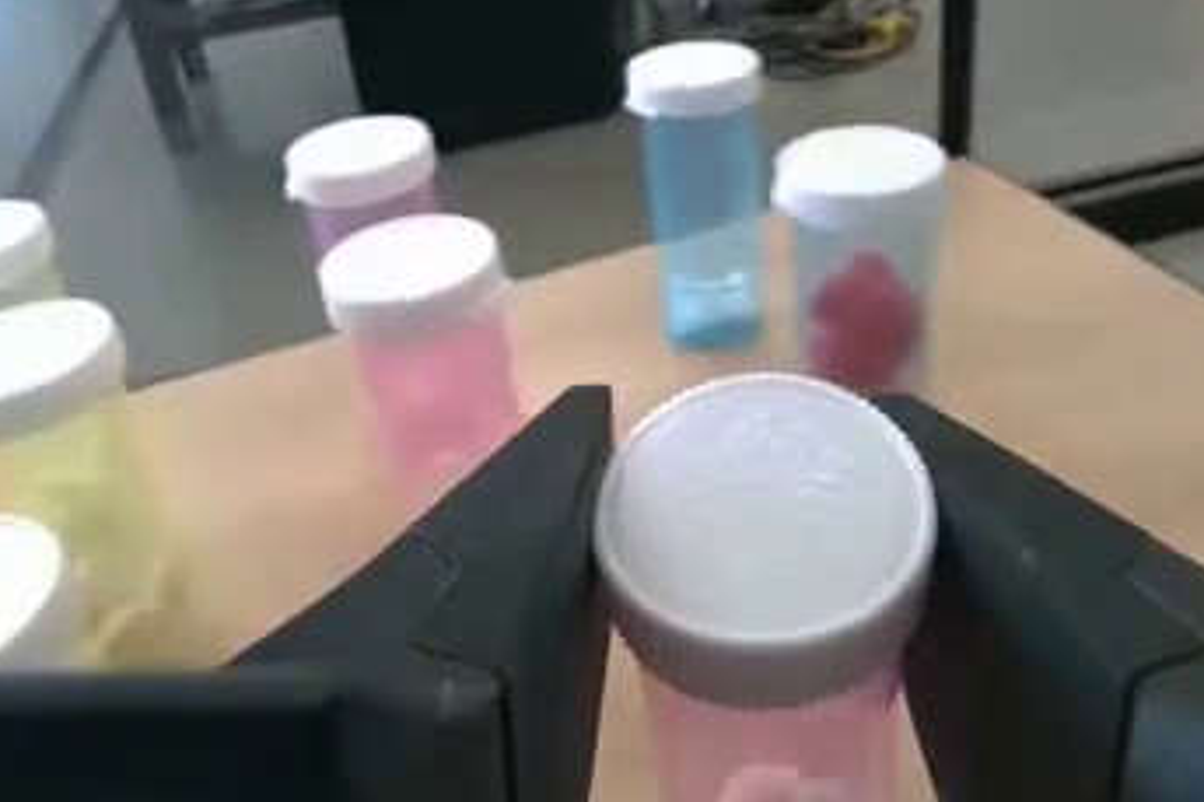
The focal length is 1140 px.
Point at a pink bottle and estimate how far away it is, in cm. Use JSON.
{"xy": [761, 618], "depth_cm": 7.9}
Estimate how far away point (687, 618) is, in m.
0.080
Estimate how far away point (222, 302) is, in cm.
206.0
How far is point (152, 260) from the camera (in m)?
2.224
